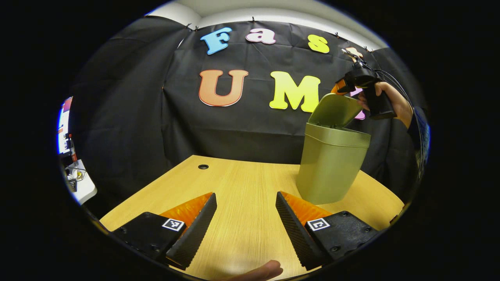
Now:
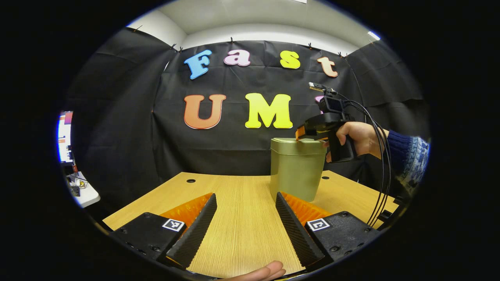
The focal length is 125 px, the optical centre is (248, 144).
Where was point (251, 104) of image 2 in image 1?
[277, 82]
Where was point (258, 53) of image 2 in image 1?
[283, 33]
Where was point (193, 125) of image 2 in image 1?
[209, 102]
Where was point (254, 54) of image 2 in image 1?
[279, 34]
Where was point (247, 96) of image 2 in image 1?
[272, 73]
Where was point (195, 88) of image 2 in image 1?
[212, 63]
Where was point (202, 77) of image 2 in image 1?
[221, 52]
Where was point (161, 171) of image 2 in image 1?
[170, 153]
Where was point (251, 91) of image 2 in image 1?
[277, 69]
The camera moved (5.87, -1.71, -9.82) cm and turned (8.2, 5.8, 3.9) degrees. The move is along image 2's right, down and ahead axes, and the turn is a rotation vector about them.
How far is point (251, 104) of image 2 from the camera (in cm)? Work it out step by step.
In image 1: (277, 82)
Lens distortion: too large to triangulate
Depth by eye ≈ 82.0 cm
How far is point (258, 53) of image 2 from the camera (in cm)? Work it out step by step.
In image 1: (283, 33)
Lens distortion: too large to triangulate
Depth by eye ≈ 80.3 cm
